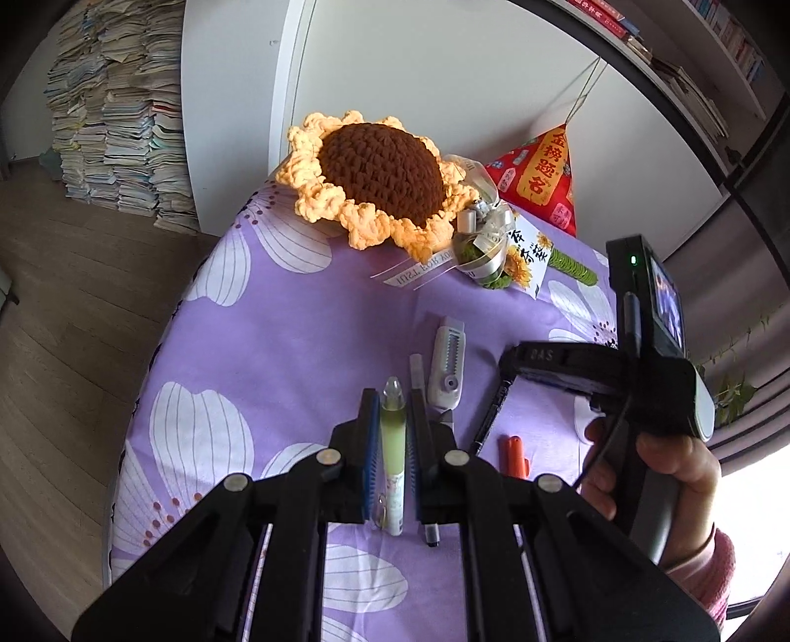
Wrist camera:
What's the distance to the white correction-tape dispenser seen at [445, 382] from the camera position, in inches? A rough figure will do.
Close to 9in.
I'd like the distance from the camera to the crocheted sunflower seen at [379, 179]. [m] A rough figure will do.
The camera is 0.24m from the crocheted sunflower seen at [379, 179].
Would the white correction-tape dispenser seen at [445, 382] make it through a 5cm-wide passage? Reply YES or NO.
YES
